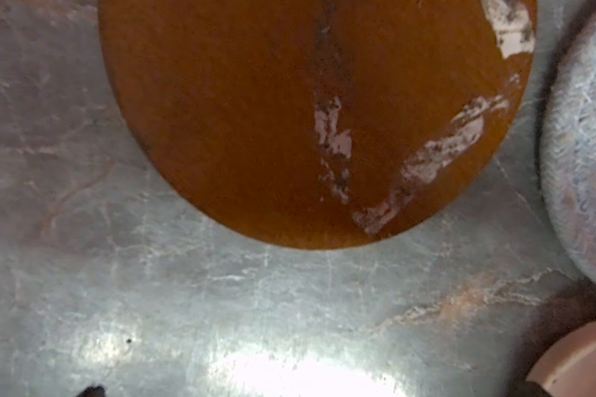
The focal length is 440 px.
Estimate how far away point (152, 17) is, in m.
0.107
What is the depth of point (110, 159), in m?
0.121
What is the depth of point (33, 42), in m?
0.114
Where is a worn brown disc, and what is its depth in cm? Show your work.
Location: (316, 10)
Edges: (99, 12), (537, 12)
Apparent size = 537 - 99 = 438 px
Physical size ≈ 11.0 cm
Distance = focal length * physical size / apparent size = 440 * 11.0 / 438 = 11.1 cm
